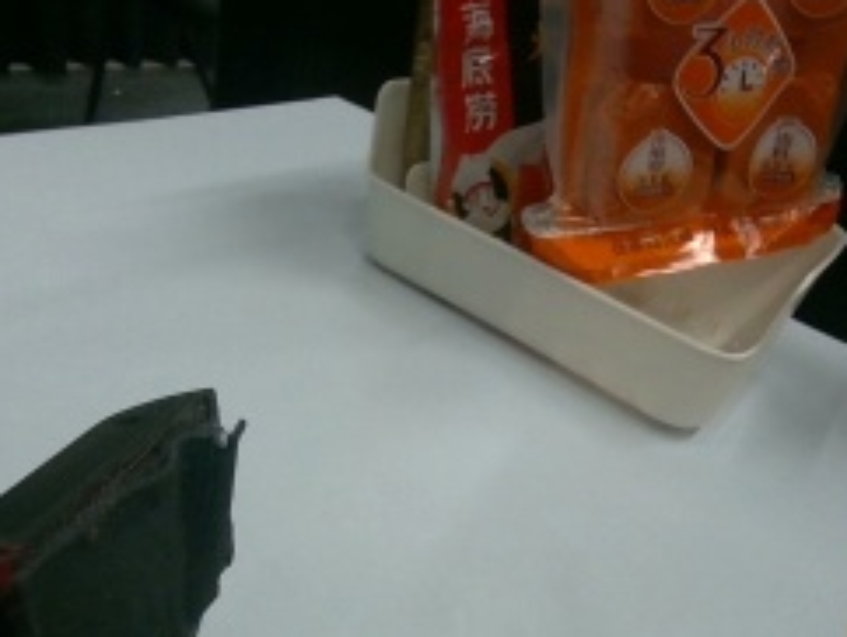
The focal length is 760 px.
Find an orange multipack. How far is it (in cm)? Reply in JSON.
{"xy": [698, 68], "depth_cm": 31.9}
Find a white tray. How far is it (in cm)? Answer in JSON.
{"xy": [666, 337], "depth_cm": 34.2}
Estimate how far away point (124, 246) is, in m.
0.370
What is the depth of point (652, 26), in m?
0.307
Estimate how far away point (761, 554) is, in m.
0.319
